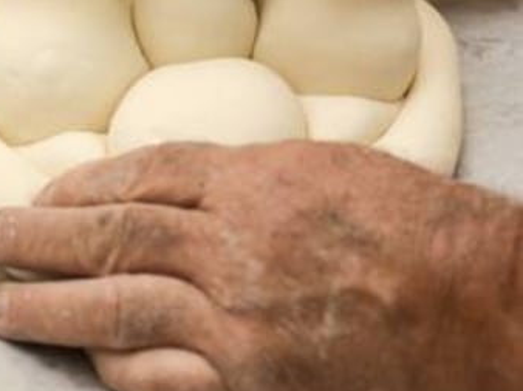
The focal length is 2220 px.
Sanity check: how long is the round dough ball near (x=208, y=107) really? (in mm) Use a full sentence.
In the real world, the longest dimension of the round dough ball near (x=208, y=107) is about 70mm.
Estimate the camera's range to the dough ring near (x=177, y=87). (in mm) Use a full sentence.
In camera coordinates, the dough ring near (x=177, y=87) has a depth of 841mm.
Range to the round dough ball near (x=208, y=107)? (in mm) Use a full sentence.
In camera coordinates, the round dough ball near (x=208, y=107) has a depth of 833mm.
